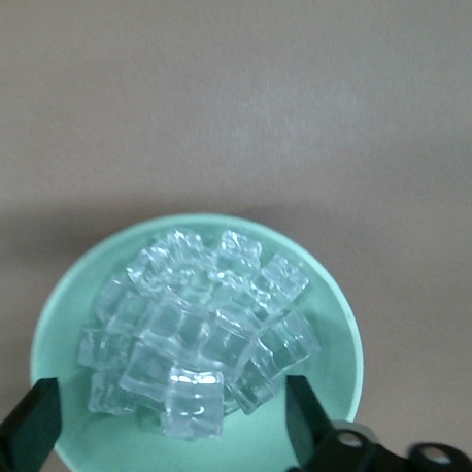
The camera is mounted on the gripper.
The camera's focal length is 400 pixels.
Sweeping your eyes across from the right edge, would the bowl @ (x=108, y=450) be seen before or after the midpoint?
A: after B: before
A
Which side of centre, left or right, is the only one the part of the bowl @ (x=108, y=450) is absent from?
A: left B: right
B
